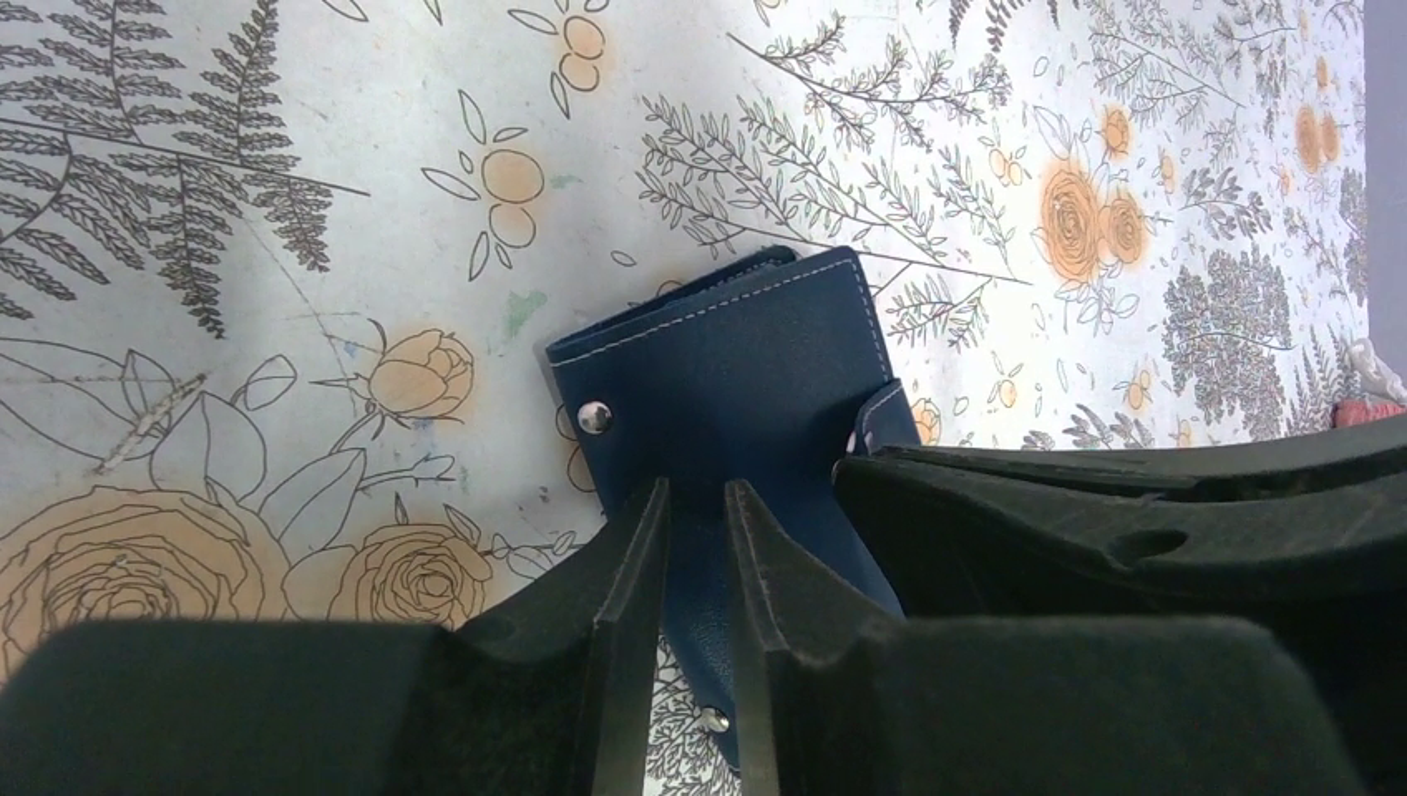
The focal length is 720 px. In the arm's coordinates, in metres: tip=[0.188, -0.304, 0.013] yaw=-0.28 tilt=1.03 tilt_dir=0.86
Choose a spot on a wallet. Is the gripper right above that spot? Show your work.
Wallet: pixel (725, 385)
Where the gripper would land: (696, 495)
Gap right in the picture ~ 0.007 m
Gap up in the picture ~ 0.023 m
Picture right, in the arm's axes = (cos(yaw), sin(yaw)) = (cos(-0.28), sin(-0.28)) = (0.961, -0.276)
Picture up, in the arm's axes = (-sin(yaw), cos(yaw)) = (0.276, 0.961)
Move = gap right * picture right + gap up * picture up = 0.007 * (0.961, -0.276) + 0.023 * (0.276, 0.961) = (0.013, 0.020) m
New position = tip + move = (0.188, -0.304) + (0.013, 0.020) = (0.201, -0.284) m
Distance to move = sqrt(0.013**2 + 0.020**2) = 0.024 m
Lined up (within 0.02 m)? 0.024 >= 0.02, so no
